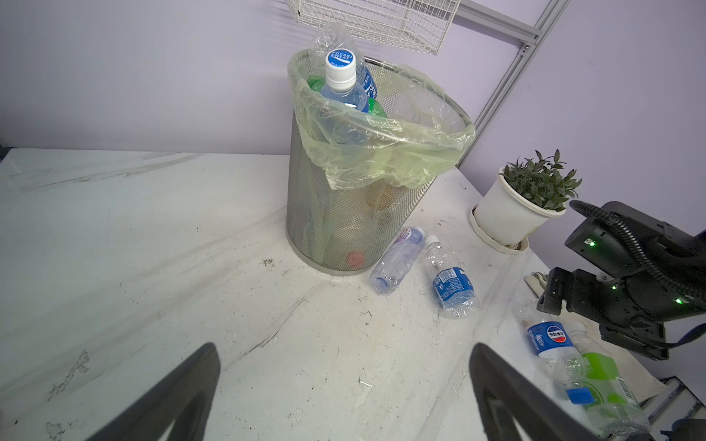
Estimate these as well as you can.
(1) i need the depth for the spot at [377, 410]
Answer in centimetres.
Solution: 33.8 cm
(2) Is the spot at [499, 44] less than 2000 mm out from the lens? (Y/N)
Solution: Y
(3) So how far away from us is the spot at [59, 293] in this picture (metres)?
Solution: 0.330 m
